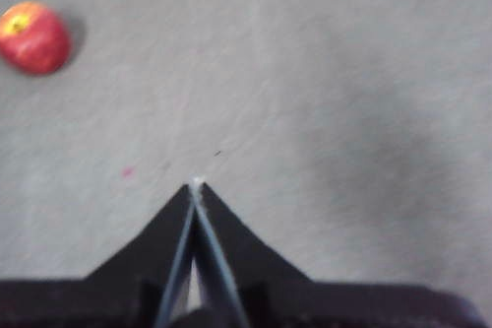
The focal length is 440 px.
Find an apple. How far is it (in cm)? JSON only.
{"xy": [30, 36], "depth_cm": 44.1}
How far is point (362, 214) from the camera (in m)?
0.381
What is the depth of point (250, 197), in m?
0.399
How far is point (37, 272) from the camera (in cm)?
38.6
